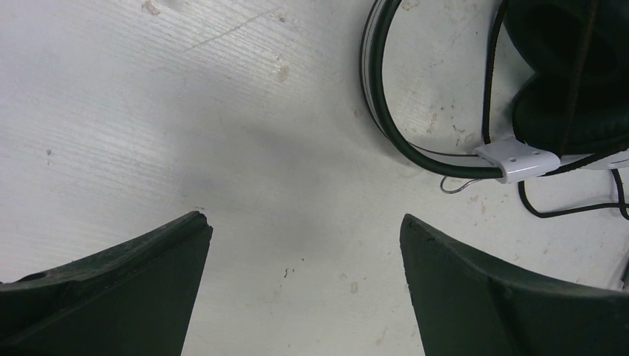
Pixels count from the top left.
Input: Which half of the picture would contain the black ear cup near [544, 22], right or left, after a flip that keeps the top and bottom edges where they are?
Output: left
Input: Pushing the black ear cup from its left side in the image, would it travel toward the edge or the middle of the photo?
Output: the edge
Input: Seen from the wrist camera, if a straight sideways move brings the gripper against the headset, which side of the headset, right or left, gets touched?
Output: left
